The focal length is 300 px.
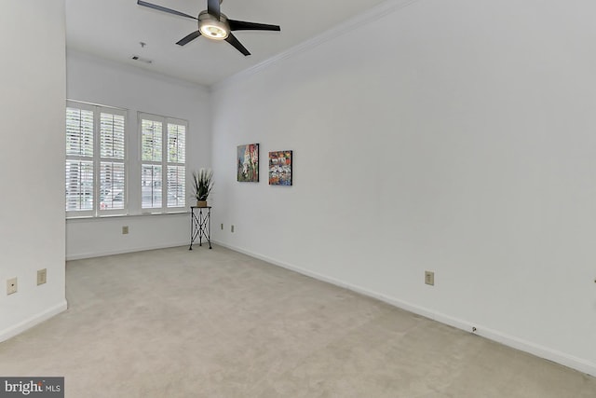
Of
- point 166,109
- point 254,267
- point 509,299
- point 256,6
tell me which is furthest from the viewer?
point 166,109

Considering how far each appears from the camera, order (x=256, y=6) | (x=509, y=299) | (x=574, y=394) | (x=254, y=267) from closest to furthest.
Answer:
(x=574, y=394)
(x=509, y=299)
(x=256, y=6)
(x=254, y=267)

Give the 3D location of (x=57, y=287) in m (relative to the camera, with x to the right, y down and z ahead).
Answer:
(-2.09, 0.77, 2.59)

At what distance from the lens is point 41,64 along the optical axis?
7.80 ft

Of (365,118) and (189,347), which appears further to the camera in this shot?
(365,118)

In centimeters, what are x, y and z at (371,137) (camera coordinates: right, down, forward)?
(76, -64, 310)

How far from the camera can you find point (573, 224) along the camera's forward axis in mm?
1980

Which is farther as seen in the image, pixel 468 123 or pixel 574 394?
pixel 468 123

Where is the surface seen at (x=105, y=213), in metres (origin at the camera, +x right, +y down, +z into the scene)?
(-3.02, 0.23, 4.68)

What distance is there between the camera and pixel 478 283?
240 centimetres

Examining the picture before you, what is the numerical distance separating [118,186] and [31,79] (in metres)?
2.73

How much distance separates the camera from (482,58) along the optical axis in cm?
234

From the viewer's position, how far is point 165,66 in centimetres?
473

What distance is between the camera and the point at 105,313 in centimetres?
262

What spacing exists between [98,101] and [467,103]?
4.93m

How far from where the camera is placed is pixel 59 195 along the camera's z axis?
2.57 m

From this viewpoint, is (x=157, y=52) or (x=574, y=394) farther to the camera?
(x=157, y=52)

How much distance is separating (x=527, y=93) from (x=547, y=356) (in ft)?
6.06

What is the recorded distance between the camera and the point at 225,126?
17.6 ft

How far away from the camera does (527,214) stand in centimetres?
216

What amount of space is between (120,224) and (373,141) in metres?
4.18

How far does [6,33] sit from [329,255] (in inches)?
134

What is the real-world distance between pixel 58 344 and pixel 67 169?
10.2 ft
